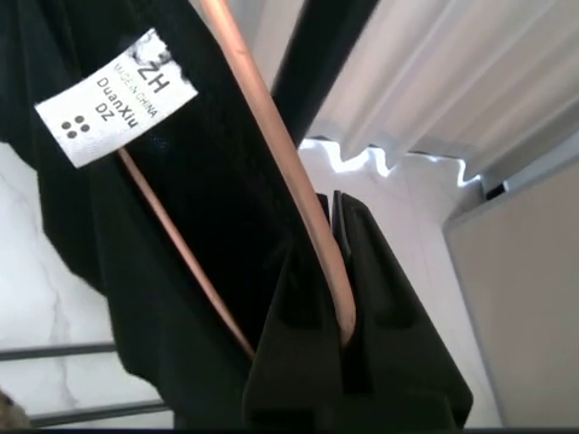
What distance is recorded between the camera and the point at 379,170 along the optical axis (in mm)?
1433

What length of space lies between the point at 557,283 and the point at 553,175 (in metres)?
0.301

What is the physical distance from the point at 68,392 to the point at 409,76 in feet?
3.866

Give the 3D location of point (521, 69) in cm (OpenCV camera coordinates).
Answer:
(67.9, -43.3, 112.6)

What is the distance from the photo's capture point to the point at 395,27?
963 mm

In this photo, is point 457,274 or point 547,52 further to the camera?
point 457,274

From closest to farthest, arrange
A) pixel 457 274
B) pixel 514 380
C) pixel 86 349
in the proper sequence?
pixel 86 349 < pixel 514 380 < pixel 457 274

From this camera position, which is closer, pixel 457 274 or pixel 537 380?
pixel 537 380

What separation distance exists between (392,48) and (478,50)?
23.6cm

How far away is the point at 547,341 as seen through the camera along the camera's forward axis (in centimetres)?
105.8

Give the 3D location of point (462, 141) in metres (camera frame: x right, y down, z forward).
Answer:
(0.656, -0.286, 1.474)

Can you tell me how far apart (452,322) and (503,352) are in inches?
6.81

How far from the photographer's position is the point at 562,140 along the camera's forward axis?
1218mm

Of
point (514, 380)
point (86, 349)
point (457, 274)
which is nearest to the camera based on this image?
point (86, 349)

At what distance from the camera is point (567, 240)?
103.0 cm

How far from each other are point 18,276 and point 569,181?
143.6 centimetres

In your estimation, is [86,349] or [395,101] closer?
[86,349]

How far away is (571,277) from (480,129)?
62.4 cm

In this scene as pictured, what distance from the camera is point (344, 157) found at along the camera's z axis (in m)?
1.400

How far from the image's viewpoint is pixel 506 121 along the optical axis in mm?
1355

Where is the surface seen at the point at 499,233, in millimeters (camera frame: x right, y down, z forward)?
(666, 52, 1227)

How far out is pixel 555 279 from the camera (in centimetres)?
104.9

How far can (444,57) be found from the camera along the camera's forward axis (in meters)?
1.065
